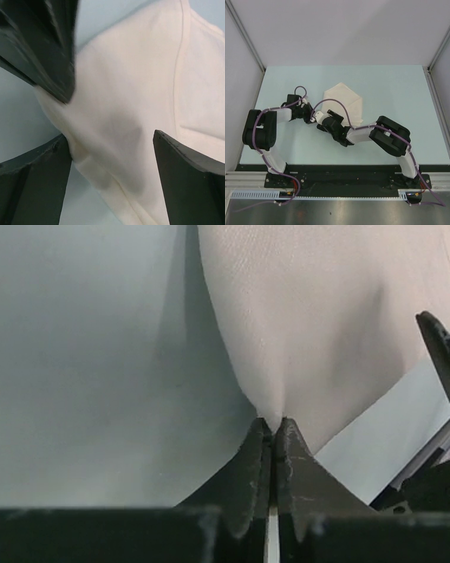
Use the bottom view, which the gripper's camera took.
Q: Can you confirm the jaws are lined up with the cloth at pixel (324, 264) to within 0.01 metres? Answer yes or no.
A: no
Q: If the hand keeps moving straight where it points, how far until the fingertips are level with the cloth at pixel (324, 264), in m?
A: 0.062 metres.
